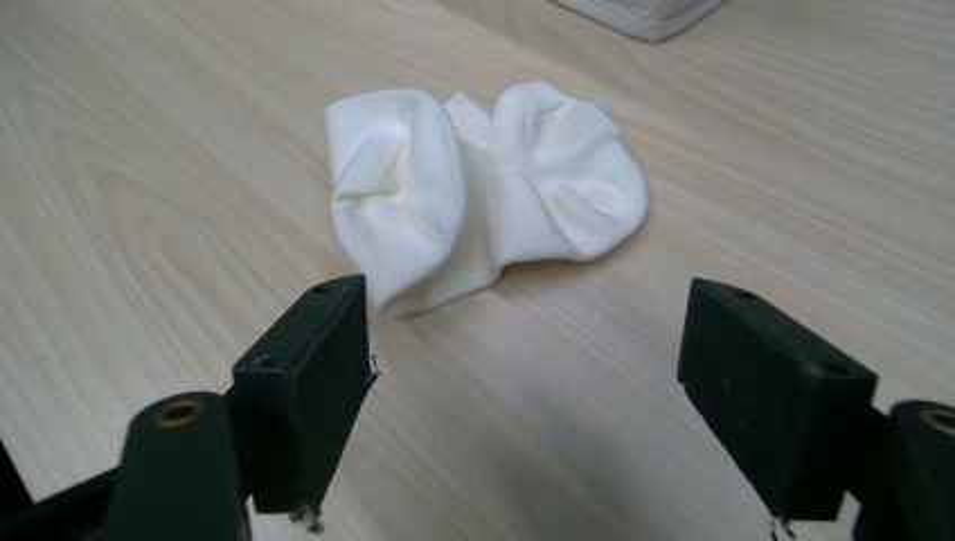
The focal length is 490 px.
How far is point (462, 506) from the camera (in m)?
0.126
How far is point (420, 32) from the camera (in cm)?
23.7
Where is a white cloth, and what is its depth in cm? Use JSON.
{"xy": [528, 181], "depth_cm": 16.8}
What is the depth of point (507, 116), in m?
0.178
